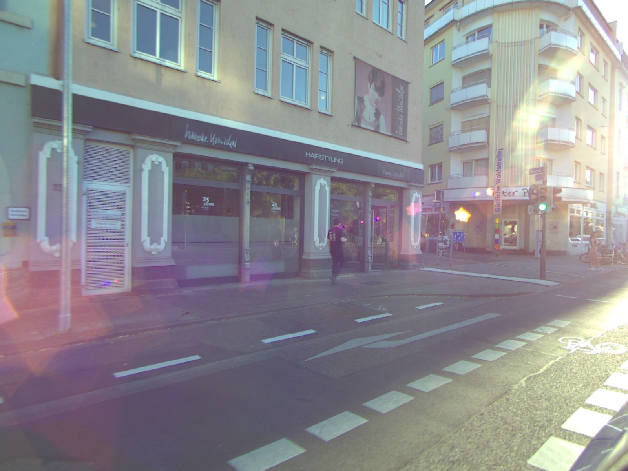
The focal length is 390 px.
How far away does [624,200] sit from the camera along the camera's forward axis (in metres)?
39.0

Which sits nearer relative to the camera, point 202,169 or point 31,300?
point 31,300

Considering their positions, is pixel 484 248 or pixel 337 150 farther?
pixel 484 248

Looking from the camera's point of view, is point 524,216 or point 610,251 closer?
point 610,251

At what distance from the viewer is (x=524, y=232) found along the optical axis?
29.0 metres

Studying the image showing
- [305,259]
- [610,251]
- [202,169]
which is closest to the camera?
[202,169]

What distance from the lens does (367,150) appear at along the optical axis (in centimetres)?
1286

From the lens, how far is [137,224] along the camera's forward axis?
807 centimetres

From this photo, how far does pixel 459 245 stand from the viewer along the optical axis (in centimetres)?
2906

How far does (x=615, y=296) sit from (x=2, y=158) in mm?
13281

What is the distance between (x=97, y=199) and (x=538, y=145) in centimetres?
2848

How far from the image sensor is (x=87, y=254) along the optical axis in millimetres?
7657

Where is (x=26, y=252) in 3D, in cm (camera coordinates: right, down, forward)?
(-513, 29, 683)

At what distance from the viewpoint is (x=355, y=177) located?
1276cm

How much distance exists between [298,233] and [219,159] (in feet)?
11.1

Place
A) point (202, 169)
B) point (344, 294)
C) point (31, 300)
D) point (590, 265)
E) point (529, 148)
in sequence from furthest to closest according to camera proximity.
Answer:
point (529, 148), point (590, 265), point (202, 169), point (344, 294), point (31, 300)

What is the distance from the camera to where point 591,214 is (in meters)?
31.3

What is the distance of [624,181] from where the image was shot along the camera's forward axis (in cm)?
3887

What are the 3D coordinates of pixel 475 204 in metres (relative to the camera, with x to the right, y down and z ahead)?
(12.37, -2.28, 30.15)

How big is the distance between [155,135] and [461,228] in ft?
86.7

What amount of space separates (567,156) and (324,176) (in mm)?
24412

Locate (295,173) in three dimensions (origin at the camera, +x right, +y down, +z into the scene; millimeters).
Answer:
(-531, -1730, 11301)

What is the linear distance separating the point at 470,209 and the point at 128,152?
27.3 metres
